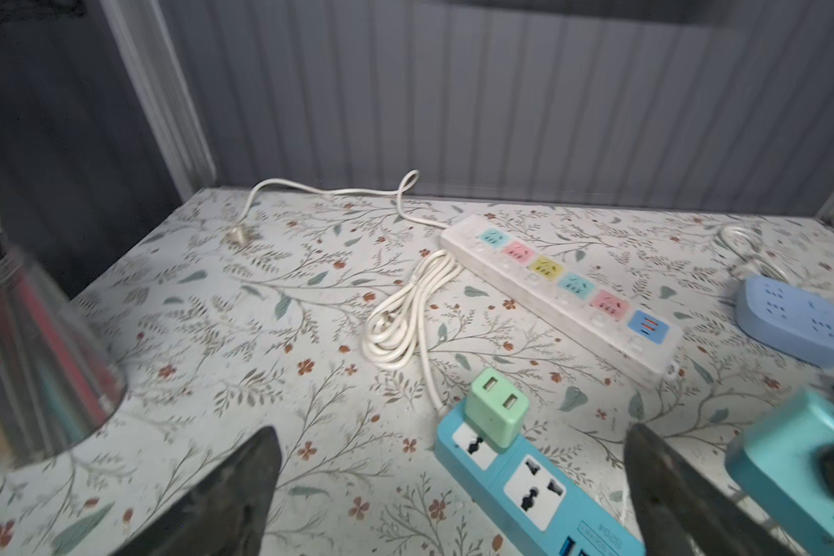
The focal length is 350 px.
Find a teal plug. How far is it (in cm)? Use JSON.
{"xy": [497, 405], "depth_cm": 24.4}
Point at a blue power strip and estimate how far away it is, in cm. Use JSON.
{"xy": [551, 520], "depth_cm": 23.2}
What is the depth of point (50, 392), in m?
0.256
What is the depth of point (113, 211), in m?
0.484
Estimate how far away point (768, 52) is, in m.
0.526
